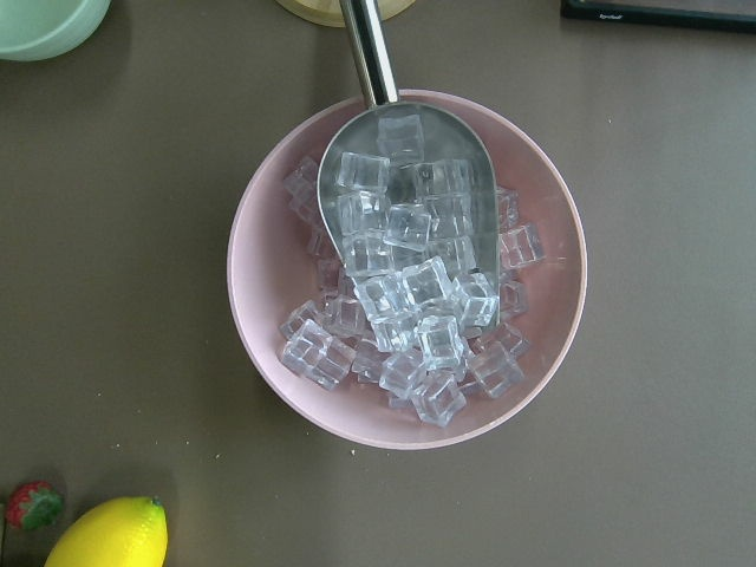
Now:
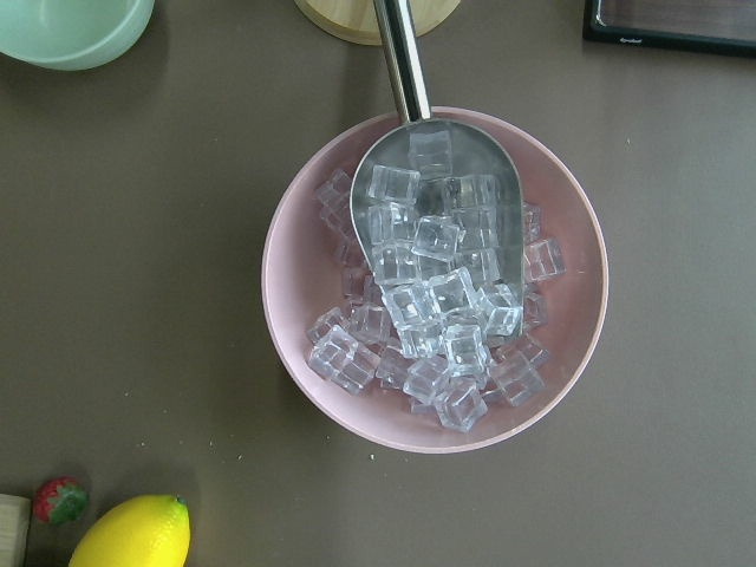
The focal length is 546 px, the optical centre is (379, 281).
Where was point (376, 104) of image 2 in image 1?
[346, 88]
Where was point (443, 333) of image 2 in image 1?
[418, 325]
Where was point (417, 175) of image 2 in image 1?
[387, 161]
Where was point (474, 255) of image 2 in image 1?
[448, 244]
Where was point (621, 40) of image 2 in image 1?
[601, 17]
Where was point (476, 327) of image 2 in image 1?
[452, 318]
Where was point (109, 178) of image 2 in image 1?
[73, 173]
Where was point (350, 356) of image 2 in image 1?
[323, 351]
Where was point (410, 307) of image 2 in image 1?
[383, 300]
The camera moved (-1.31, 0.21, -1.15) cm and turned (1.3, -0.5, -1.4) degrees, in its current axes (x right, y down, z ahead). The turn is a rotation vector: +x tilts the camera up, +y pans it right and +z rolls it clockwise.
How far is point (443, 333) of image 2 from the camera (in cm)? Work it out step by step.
Same point in image 1: (418, 325)
Lens distortion: small
Without the rotation = (418, 325) rotated by (-1.3, 0.5, 1.4) degrees = (422, 339)
Shift in x = 422 - 443 = -21 px
Pixels from centre = 422 - 379 = 43 px
Depth = (focal length * move right - pixels from centre * move ahead) / shift = (546 * (-1.31) - 43 * (-1.15)) / (-21) = (-715.26 - (-49.45)) / (-21) = -665.81 / (-21) = 31.7 cm
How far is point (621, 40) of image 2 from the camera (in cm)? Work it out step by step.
Same point in image 1: (601, 17)
Lens distortion: small
Without the rotation = (601, 17) rotated by (-1.3, 0.5, 1.4) degrees = (610, 37)
Shift in x = 610 - 621 = -11 px
Pixels from centre = 610 - 379 = 231 px
Depth = (focal length * move right - pixels from centre * move ahead) / shift = (546 * (-1.31) - 231 * (-1.15)) / (-11) = (-715.26 - (-265.65)) / (-11) = -449.61 / (-11) = 40.9 cm
